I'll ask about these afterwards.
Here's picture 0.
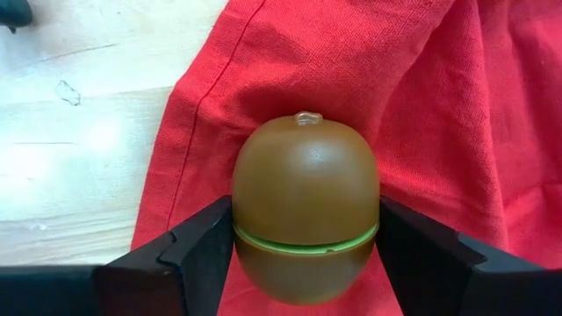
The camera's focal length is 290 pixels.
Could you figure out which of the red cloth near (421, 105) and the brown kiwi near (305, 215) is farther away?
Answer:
The red cloth
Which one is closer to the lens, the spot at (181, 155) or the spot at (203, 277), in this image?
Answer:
The spot at (203, 277)
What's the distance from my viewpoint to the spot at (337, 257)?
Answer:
8.4 cm
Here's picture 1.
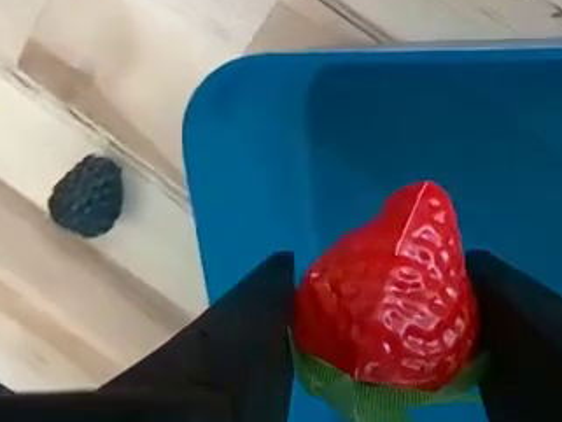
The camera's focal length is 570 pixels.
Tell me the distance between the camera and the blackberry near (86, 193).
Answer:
19.3 cm
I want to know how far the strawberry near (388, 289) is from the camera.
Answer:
8.5 cm
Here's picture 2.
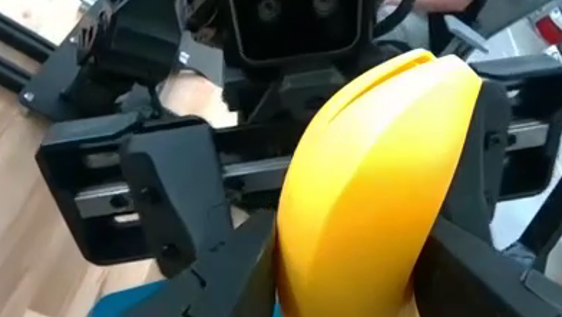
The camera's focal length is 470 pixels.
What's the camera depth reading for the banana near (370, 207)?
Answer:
8.3 cm
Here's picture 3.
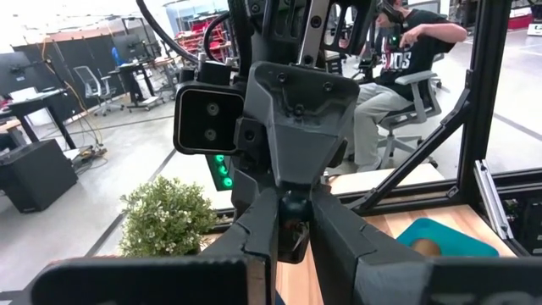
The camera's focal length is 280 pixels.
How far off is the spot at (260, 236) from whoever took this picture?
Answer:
6.7 cm
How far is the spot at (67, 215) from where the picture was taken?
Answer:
260.0 cm
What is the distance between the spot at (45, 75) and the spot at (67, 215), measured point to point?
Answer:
206.6 cm
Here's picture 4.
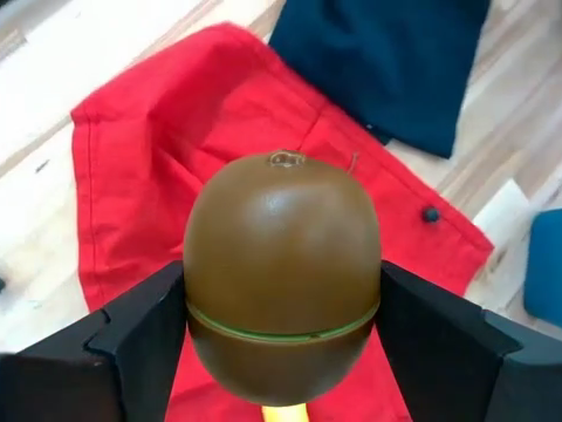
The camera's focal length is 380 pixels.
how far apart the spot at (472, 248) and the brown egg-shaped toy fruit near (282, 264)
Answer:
37.3 cm
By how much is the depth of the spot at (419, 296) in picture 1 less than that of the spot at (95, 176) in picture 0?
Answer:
3.3 cm
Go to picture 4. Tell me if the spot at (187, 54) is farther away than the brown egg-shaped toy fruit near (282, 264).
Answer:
Yes
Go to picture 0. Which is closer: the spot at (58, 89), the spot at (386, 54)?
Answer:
The spot at (386, 54)
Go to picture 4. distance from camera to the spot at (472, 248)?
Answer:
39.7 cm
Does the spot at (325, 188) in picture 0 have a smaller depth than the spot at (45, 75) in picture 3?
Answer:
Yes
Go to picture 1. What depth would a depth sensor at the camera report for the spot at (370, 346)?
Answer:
8.4 cm
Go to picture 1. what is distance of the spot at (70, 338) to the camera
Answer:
24.5 cm
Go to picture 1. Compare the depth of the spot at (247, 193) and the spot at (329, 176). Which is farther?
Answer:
The spot at (329, 176)
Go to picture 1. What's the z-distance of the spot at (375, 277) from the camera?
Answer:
8.6 cm
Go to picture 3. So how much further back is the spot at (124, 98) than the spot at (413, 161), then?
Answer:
503.2 cm
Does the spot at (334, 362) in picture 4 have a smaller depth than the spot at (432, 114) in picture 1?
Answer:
Yes
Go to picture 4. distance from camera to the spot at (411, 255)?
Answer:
37.6 cm
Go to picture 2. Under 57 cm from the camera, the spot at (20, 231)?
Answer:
Yes
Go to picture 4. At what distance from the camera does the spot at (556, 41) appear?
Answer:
44.0 cm
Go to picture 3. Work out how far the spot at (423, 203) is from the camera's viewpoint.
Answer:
61.5 cm
